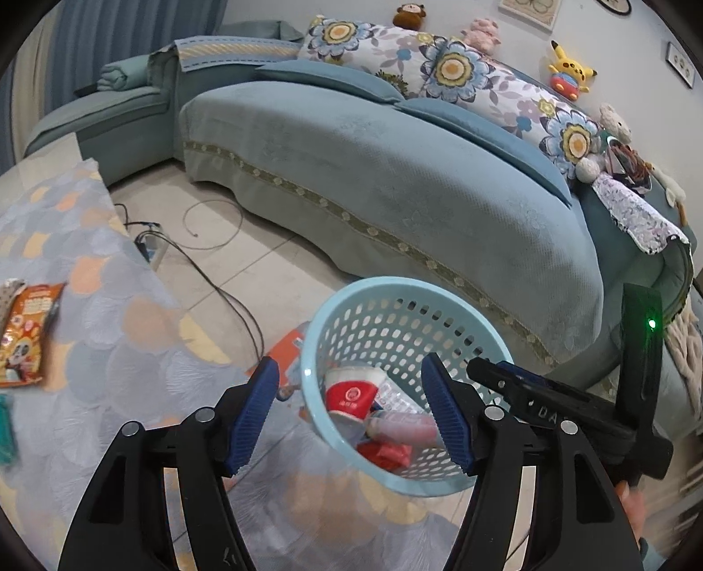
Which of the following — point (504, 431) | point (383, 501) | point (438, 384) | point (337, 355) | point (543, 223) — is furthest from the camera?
point (543, 223)

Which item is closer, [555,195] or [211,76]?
[555,195]

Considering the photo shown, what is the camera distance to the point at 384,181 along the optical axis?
1.910ft

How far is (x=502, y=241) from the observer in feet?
1.699

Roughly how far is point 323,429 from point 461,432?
0.165m

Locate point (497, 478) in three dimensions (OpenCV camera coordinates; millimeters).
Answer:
(35, 45, 46)

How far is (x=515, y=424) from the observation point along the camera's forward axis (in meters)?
0.065

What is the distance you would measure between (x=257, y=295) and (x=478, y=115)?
982mm

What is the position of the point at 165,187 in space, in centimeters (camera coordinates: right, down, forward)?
(-80.3, -43.0, 93.3)

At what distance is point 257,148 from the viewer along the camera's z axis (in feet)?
2.334

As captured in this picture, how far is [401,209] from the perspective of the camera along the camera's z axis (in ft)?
1.973

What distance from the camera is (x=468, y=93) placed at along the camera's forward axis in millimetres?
786

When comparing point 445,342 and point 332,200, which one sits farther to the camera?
point 332,200

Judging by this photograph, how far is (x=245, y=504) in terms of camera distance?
0.100 meters

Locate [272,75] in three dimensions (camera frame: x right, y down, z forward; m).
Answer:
(-0.337, -0.904, 0.885)

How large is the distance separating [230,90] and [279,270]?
0.694 metres

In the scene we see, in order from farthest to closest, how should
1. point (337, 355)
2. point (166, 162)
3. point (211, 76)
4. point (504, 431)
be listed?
point (166, 162)
point (211, 76)
point (337, 355)
point (504, 431)

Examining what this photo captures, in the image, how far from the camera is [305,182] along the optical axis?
0.696m

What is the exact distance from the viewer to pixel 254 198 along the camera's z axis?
83.0cm

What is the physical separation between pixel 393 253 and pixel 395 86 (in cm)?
78.9

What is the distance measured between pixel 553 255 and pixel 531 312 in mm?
156

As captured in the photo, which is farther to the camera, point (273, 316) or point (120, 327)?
point (273, 316)

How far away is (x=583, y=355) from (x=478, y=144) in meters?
0.721
